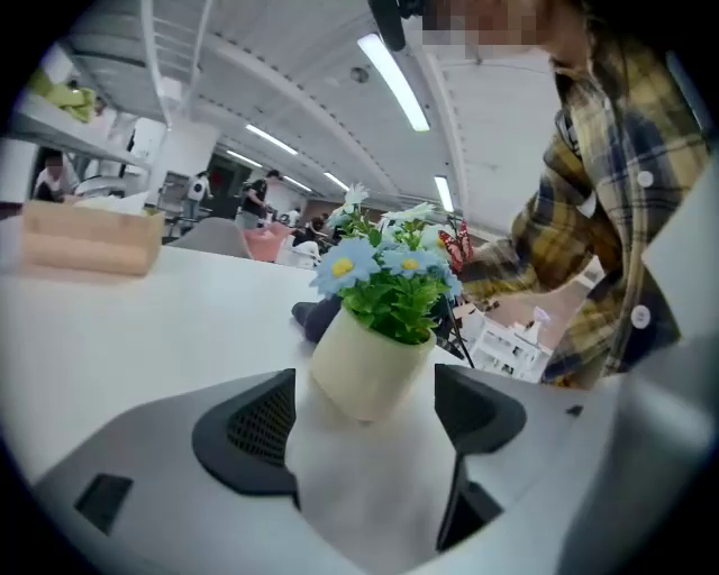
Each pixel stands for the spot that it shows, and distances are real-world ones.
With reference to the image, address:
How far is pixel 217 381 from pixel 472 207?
463.0cm

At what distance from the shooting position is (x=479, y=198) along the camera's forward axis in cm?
285.1

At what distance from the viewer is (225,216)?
123.4 centimetres

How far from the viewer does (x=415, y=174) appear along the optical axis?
3176 mm

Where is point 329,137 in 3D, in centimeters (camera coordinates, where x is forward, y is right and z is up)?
(279.7, -67.0, 314.4)

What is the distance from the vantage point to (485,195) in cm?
264.3

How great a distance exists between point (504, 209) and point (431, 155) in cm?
187.4

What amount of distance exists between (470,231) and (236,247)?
4897 millimetres

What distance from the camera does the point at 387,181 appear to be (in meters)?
3.875

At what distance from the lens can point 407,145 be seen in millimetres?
2359

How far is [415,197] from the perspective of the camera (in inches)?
162.51

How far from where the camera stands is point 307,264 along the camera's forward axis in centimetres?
393.4

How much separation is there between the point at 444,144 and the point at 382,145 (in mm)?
1189

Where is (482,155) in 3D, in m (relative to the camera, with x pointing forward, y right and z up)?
(1.765, 1.740, 1.933)
